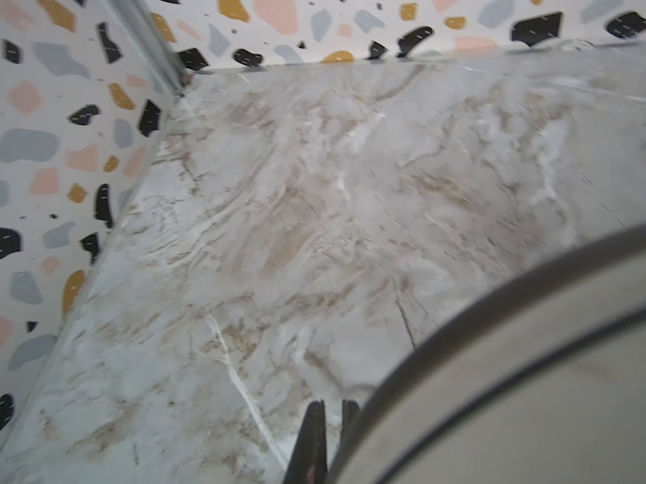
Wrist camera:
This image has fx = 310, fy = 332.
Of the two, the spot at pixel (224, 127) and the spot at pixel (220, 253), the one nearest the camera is the spot at pixel (220, 253).
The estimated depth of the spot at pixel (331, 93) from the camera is 40.9 cm.
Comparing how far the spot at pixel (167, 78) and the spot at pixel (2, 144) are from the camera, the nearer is the spot at pixel (2, 144).
